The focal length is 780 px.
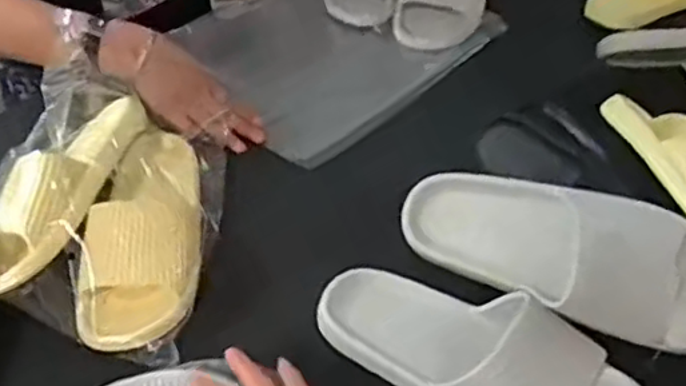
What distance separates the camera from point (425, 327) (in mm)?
698

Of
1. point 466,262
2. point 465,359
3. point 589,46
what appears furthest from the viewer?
point 589,46

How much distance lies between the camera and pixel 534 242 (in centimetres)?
68.9

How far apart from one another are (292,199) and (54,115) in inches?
10.61

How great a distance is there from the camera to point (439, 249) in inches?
29.45

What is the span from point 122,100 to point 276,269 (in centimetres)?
24.0

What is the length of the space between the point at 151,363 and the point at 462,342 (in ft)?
0.901

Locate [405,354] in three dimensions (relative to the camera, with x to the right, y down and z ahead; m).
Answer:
(0.053, 0.140, 0.681)

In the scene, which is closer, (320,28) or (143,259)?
(143,259)

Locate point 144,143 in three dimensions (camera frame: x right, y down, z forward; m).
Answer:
(-0.209, -0.052, 0.808)

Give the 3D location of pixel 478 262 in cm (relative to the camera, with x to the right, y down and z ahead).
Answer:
(12.4, 6.4, 72.5)

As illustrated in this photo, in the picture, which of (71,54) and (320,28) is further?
(320,28)

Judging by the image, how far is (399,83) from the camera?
107.2 cm

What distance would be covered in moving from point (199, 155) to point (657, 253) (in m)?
0.466

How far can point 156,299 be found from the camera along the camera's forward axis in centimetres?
71.0

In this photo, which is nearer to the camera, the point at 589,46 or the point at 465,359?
the point at 465,359

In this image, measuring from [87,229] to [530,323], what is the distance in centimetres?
41.2

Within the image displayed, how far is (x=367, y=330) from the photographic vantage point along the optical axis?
0.698 metres

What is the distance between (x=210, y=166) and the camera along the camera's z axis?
33.17 inches

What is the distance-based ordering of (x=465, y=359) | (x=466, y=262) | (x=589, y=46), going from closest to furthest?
(x=465, y=359), (x=466, y=262), (x=589, y=46)

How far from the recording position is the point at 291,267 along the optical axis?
0.836 m

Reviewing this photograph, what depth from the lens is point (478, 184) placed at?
73.9 cm

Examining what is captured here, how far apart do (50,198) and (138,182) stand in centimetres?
10.6
